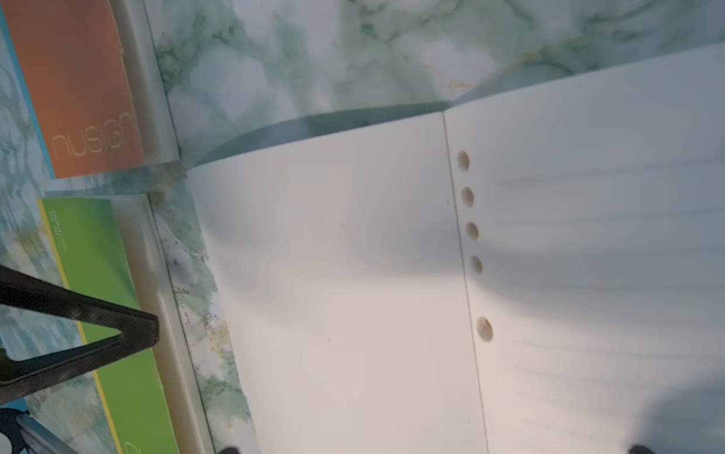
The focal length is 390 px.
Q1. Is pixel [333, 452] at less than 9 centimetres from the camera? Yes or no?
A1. No

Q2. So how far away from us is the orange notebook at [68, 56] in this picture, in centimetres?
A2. ~22.8 centimetres

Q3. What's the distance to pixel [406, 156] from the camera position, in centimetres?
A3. ~12.6 centimetres

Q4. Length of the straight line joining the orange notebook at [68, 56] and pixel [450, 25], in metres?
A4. ~0.211 metres

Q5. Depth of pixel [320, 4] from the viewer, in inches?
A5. ~5.4 inches

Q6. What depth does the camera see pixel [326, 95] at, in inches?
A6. ~5.6 inches

